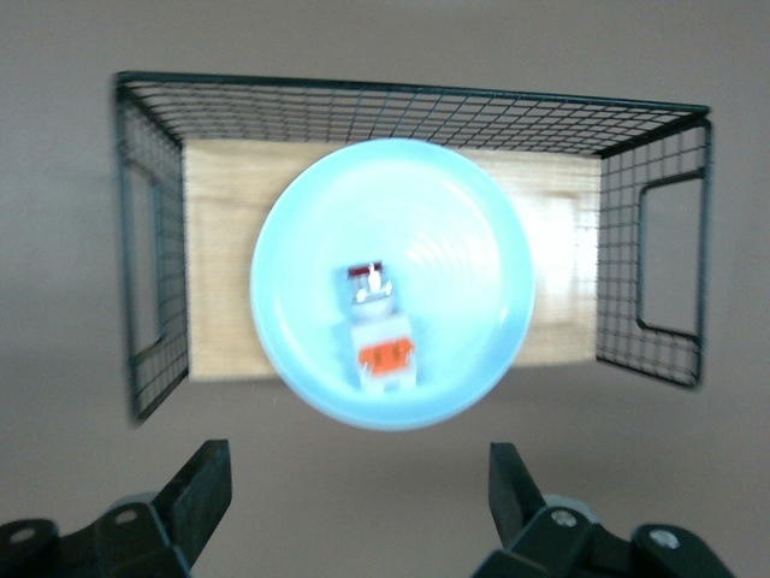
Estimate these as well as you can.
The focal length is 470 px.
Q: how far are the fingertips from the button at column 375, row 326 (millimetres)? 127
Estimate the distance between the camera and the plate at column 457, row 266. Report lengths in millimetres. 319
Relative to my gripper, is the plate at column 457, row 266 on the left or the right? right
In the wrist camera image, does the gripper need to move up or down to point straight at the plate at column 457, row 266? up
